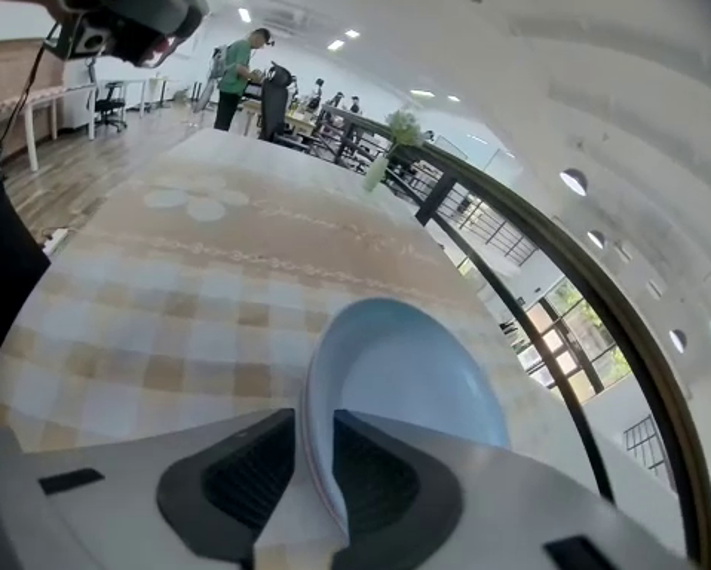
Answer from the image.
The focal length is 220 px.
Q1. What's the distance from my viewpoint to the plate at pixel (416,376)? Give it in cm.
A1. roughly 23 cm

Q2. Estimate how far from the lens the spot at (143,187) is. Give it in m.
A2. roughly 0.26 m

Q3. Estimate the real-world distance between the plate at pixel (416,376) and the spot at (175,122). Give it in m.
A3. roughly 5.22 m

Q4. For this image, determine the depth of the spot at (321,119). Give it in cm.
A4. roughly 262 cm

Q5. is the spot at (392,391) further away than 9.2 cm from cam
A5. yes

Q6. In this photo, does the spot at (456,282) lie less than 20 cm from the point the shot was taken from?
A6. no

